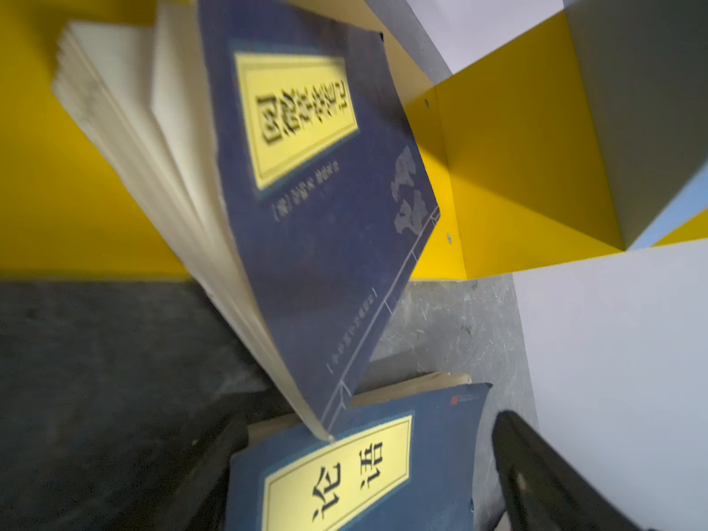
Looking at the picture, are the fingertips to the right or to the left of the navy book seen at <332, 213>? Right
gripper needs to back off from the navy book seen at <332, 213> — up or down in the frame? Down
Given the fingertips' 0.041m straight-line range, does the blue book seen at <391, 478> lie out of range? Yes
